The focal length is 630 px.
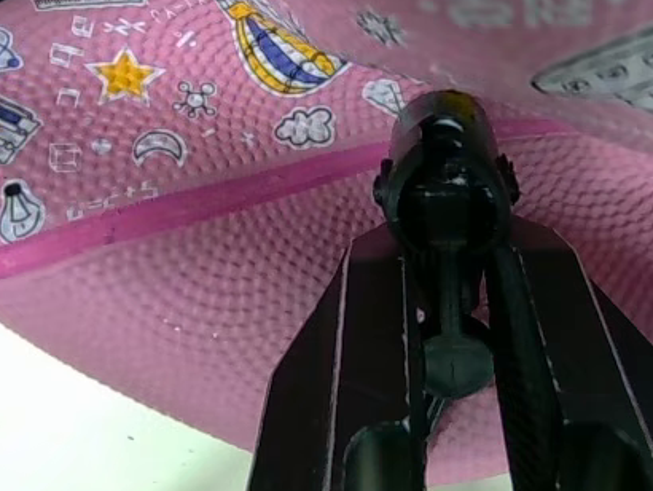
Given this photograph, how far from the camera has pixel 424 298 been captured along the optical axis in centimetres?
8.6

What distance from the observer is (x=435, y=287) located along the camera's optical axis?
85 millimetres

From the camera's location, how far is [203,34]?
0.12 meters

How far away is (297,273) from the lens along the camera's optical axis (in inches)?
4.06

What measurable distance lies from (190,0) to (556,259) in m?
0.08

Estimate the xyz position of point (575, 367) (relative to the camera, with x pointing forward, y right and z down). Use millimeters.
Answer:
(63, 25, 12)

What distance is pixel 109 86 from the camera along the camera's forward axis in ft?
0.38

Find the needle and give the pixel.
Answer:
(446,163)

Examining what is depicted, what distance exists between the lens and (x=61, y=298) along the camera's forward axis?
0.10m

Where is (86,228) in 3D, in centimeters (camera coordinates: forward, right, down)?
(10.5, -3.8, -0.3)

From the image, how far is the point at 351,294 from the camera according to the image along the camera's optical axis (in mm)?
77

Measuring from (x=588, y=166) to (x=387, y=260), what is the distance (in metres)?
0.04

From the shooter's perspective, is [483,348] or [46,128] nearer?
[483,348]

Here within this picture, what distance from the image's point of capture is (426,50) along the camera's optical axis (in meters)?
0.07

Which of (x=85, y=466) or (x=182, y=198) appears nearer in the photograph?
(x=182, y=198)

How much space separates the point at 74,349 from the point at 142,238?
0.88 inches

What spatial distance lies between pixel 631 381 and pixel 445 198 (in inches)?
1.20

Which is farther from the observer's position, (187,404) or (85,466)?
(85,466)
